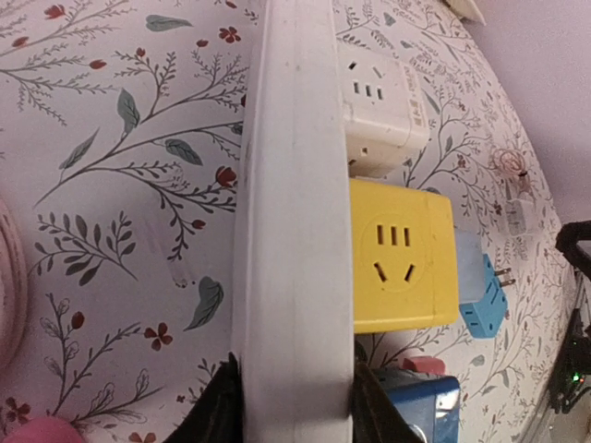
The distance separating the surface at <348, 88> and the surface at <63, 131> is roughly 0.145 meters.
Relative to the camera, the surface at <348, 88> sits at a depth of 0.135 meters.
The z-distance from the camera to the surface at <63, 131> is 0.128 meters.
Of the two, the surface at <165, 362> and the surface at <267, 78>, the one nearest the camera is the surface at <267, 78>.
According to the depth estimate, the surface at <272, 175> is 0.089 meters from the camera.
